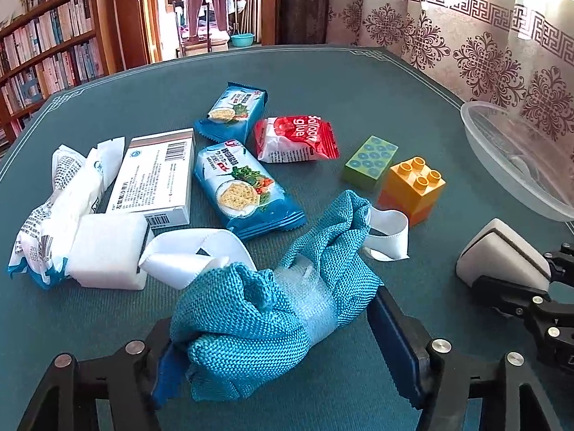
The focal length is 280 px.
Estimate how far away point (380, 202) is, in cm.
20.1
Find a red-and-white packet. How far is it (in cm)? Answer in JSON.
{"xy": [297, 138], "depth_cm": 21.5}
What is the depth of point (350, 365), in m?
0.129
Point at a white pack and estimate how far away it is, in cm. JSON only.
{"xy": [81, 181], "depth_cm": 16.5}
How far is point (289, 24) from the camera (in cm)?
88.4
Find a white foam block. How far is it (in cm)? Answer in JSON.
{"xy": [108, 245], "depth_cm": 13.9}
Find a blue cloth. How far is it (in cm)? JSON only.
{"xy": [239, 328], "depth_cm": 7.2}
